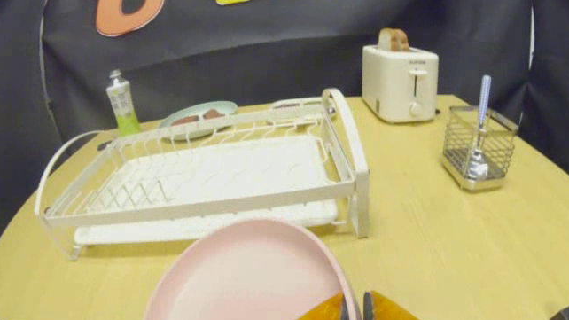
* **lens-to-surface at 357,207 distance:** 276 mm
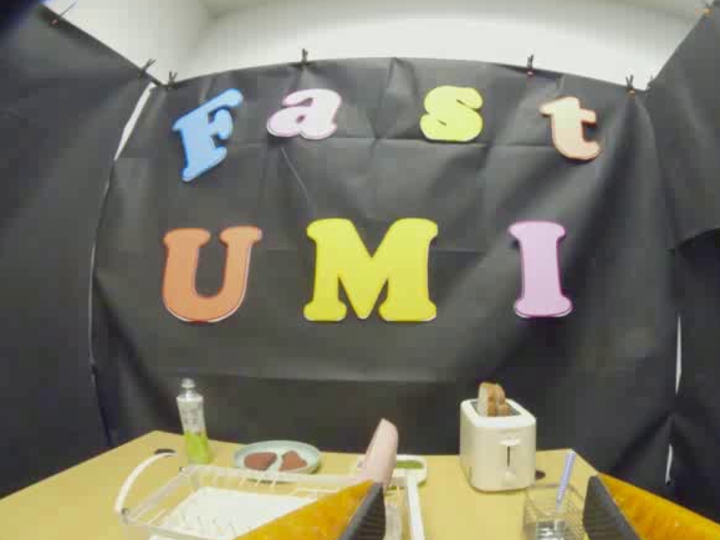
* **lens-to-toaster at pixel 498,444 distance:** 621 mm
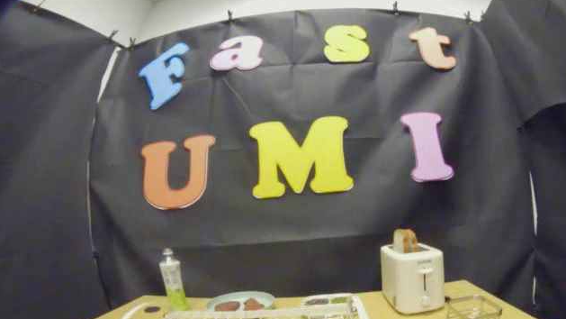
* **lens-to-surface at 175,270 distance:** 731 mm
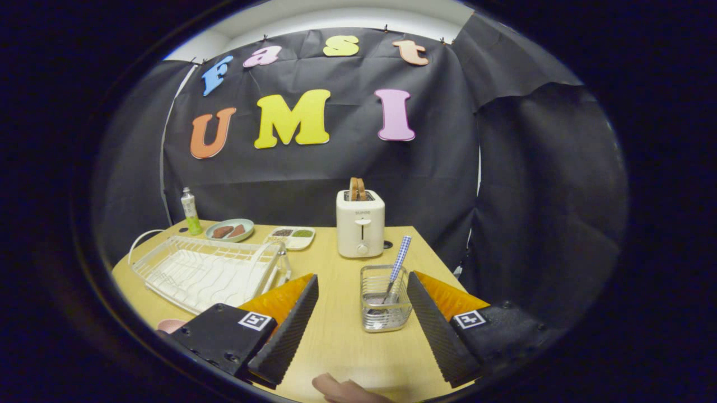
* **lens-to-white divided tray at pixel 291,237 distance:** 572 mm
